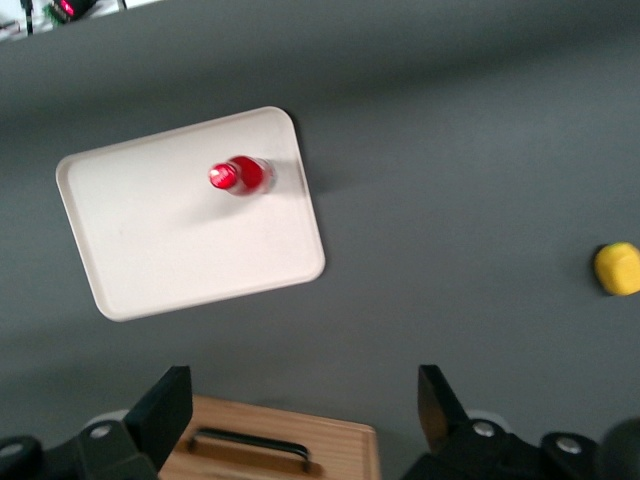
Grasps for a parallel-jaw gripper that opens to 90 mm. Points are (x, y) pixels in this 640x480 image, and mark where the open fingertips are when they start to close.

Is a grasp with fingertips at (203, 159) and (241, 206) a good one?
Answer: Yes

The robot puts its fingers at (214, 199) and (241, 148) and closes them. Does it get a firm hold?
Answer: Yes

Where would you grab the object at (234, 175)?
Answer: [[213, 151], [248, 199]]

